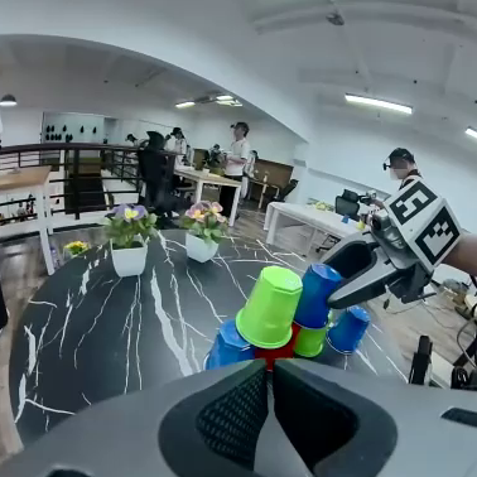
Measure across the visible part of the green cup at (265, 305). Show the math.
Actual size ≈ 5.3 cm
Edges: (247, 302), (294, 312)
Apparent size = √((294 − 247)² + (312 − 302)²) = 48 px
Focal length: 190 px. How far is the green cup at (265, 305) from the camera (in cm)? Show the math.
Distance from the camera = focal length × actual size / apparent size = 190 × 5.3 / 48 = 21.0 cm
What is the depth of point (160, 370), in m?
0.22
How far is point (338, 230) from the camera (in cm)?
144.6
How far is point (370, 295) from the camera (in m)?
0.22
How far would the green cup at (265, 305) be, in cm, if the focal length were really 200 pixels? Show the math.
Distance from the camera = focal length × actual size / apparent size = 200 × 5.3 / 48 = 22.1 cm
